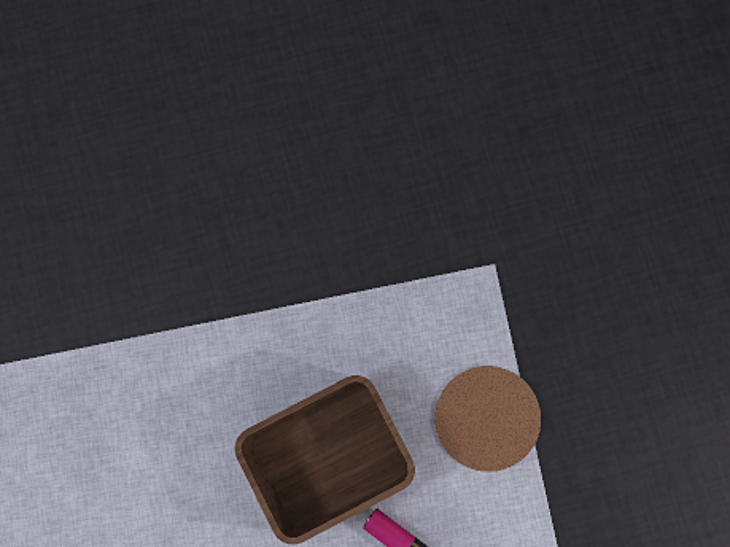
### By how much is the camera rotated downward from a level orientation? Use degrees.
79 deg

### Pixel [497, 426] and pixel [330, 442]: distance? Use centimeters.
14 centimeters

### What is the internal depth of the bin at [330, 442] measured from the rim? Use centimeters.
7 centimeters

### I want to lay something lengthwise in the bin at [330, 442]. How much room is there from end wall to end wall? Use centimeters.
11 centimeters

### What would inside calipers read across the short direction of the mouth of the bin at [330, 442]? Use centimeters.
9 centimeters

